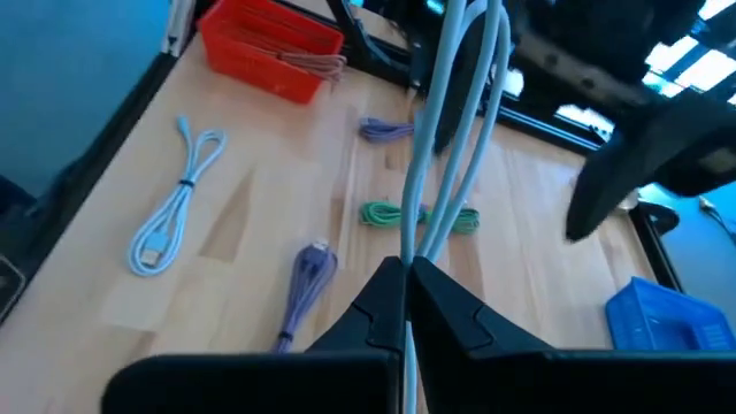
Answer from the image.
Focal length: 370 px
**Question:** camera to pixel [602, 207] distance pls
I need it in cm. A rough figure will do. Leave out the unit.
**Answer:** 15

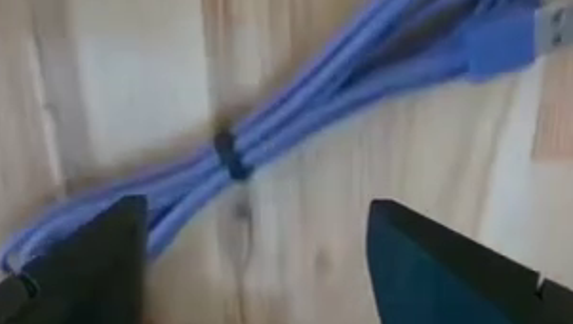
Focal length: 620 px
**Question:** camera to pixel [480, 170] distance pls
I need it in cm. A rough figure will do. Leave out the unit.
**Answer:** 19

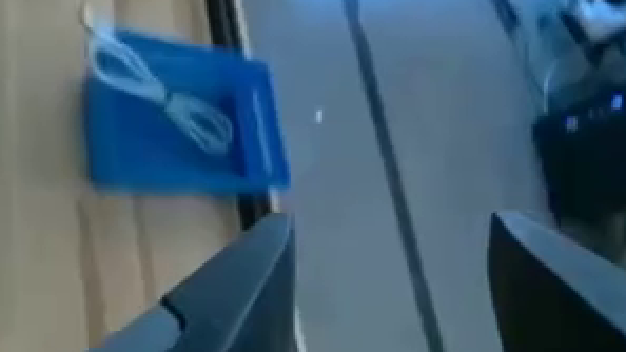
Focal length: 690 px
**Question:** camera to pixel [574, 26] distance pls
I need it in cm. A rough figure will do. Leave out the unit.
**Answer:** 367

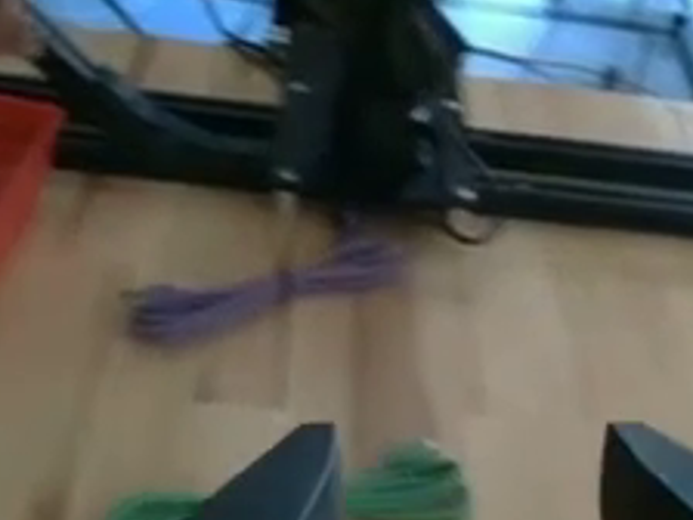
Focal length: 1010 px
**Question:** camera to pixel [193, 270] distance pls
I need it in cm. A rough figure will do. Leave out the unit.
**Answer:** 56

